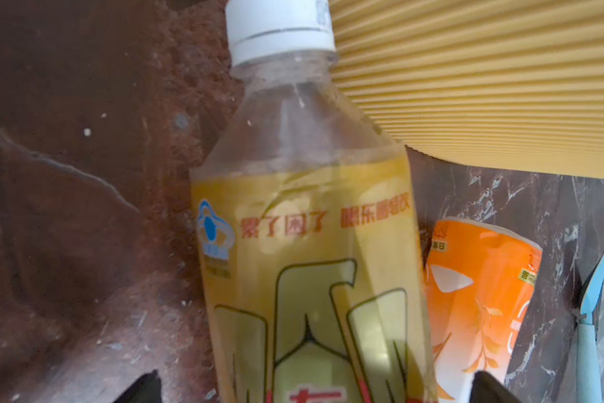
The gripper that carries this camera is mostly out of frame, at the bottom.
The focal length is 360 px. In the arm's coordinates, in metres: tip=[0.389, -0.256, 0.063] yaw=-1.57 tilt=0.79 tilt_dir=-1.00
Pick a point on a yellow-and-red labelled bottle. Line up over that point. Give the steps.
Yellow-and-red labelled bottle: pixel (310, 256)
Spot straight below the gripper: (310, 396)
Offset right in the image ≈ -0.006 m
Offset up in the image ≈ 0.037 m
Image right, in the arm's axes = (cos(yaw), sin(yaw)) = (cos(-1.57), sin(-1.57)) = (0.001, -1.000)
Image up, in the arm's axes = (-sin(yaw), cos(yaw)) = (1.000, 0.001)
Move = offset right × image right + offset up × image up = -0.006 × (0.001, -1.000) + 0.037 × (1.000, 0.001) = (0.037, 0.006) m
New position = tip + move = (0.389, -0.256) + (0.037, 0.006) = (0.426, -0.250) m
Length of the move = √(0.037² + 0.006²) = 0.037 m
Already lined up (within 0.02 m)? 0.037 ≥ 0.02, so no
